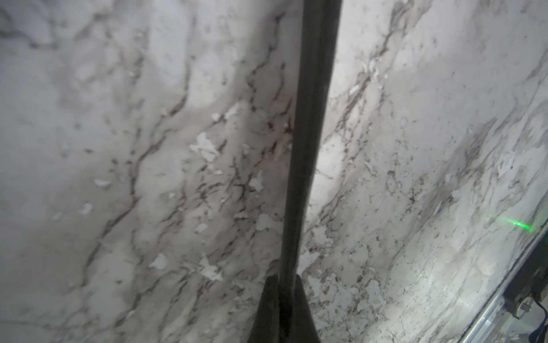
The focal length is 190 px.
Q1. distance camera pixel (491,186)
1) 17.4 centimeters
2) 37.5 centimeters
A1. 1

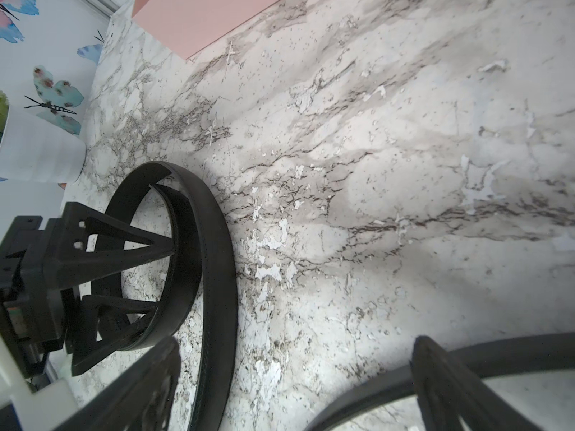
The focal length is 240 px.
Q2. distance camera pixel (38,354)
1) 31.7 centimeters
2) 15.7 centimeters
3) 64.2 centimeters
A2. 2

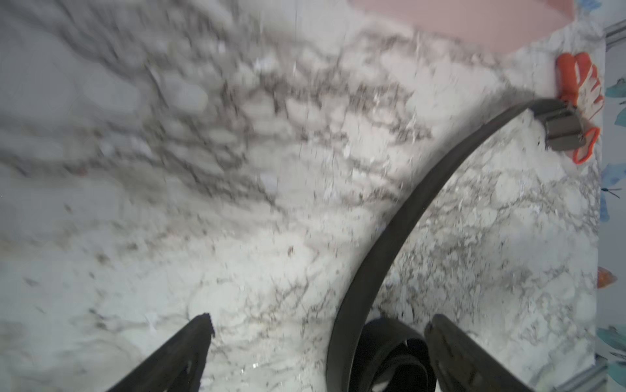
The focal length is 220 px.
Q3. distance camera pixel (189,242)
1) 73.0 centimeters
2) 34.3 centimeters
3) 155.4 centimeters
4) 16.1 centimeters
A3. 4

